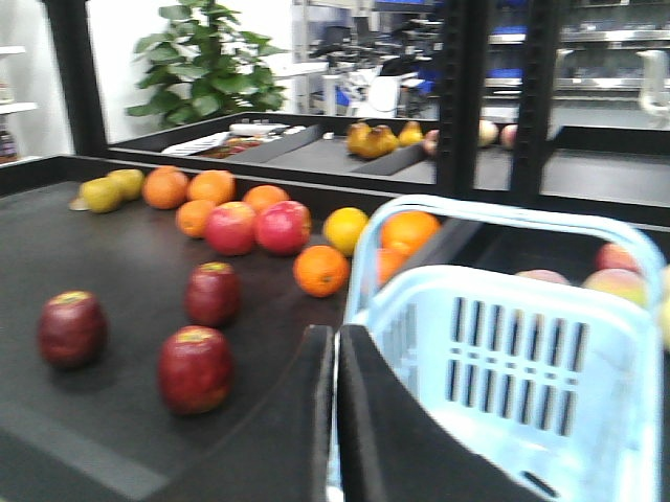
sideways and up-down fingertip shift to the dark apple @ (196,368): left by 12.4 centimeters / down by 22.1 centimeters
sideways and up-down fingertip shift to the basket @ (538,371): right by 17.8 centimeters / down by 19.8 centimeters
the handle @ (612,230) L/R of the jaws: right
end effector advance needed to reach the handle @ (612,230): 16.5 centimeters
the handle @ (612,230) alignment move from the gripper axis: right by 15.6 centimeters / down by 3.0 centimeters
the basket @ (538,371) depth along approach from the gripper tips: 26.9 centimeters
